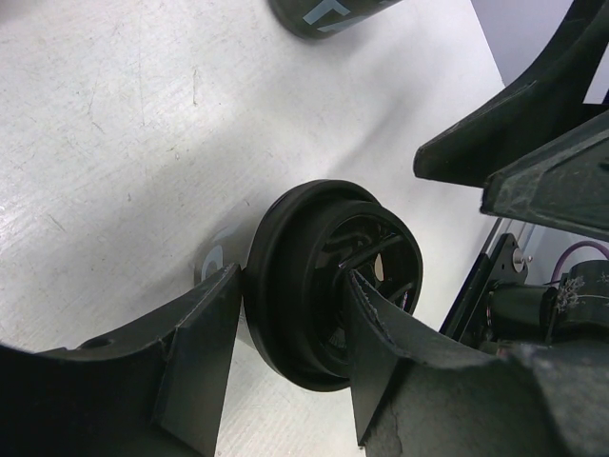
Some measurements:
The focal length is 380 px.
which is deeper the point at [506, 280] or the point at [324, 370]
Tell me briefly. Answer: The point at [506, 280] lies farther out.
What's the camera depth reading for the point at [292, 397]? Tell me briefly. Answer: 10.1 in from the camera.
Estimate depth: the point at [279, 305]. Tell me briefly. Answer: Estimated at 5.2 in.
